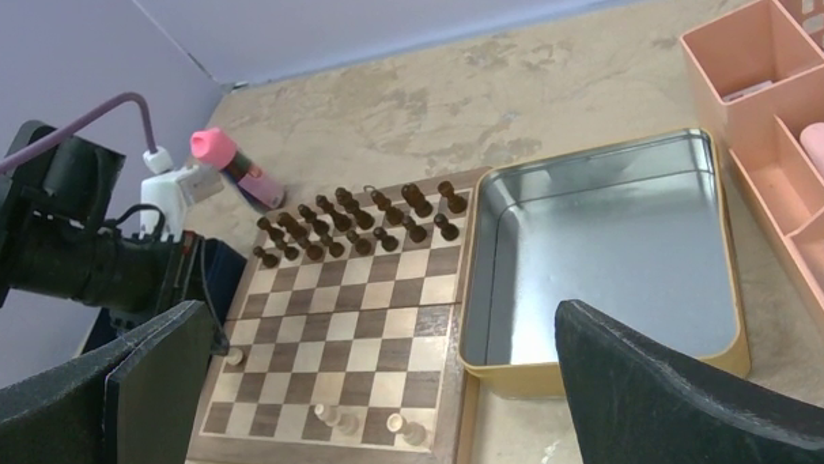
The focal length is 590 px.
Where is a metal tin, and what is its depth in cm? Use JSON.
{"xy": [598, 225], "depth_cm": 48.3}
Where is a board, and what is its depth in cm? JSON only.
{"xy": [341, 327], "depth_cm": 53.6}
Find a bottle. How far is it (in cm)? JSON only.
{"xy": [238, 173], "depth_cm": 67.9}
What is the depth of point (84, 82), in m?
0.84
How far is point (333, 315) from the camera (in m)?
0.55
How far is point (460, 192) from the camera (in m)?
0.55
